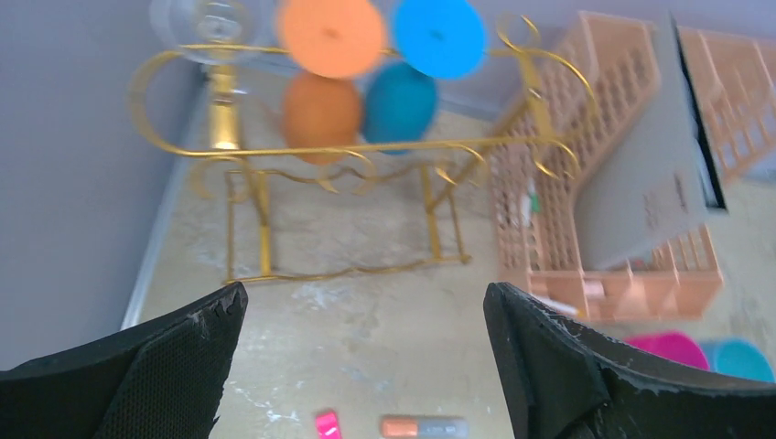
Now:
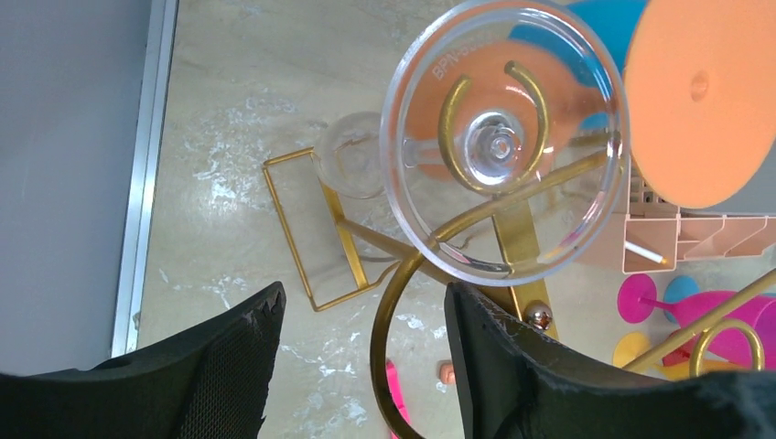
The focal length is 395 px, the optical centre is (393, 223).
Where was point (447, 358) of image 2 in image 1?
[389, 411]
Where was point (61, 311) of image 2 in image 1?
[68, 323]
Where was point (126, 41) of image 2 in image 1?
[156, 161]
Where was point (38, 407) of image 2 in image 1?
on the gripper
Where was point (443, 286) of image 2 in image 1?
[382, 342]
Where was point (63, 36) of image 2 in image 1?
[115, 149]
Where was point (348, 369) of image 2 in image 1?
[293, 416]
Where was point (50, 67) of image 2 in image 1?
[103, 163]
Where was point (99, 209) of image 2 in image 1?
[114, 262]
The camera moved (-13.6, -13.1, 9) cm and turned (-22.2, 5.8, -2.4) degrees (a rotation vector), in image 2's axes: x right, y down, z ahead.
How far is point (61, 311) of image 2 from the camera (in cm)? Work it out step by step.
Match in image 1: (68, 323)
Lens distortion: small
Without the rotation = (68, 323) rotated by (22.2, -5.8, 2.4) degrees = (0, 154)
Shift in y = 154 - 311 = -157 px
Pixels from centre = 154 - 223 = -69 px
Depth = (focal length * move down - pixels from centre * move ahead) / shift = (395 * (-13.1) - (-69) * 9) / (-157) = (-5174.5 - (-621)) / (-157) = -4553.5 / (-157) = 29.0 cm
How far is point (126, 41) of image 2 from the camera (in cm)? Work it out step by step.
Match in image 1: (156, 161)
Lens distortion: small
Without the rotation = (156, 161) rotated by (22.2, -5.8, 2.4) degrees = (58, -43)
Shift in y = -43 - 41 = -84 px
Pixels from centre = -43 - 223 = -266 px
Depth = (focal length * move down - pixels from centre * move ahead) / shift = (395 * (-13.1) - (-266) * 9) / (-84) = (-5174.5 - (-2394)) / (-84) = -2780.5 / (-84) = 33.1 cm
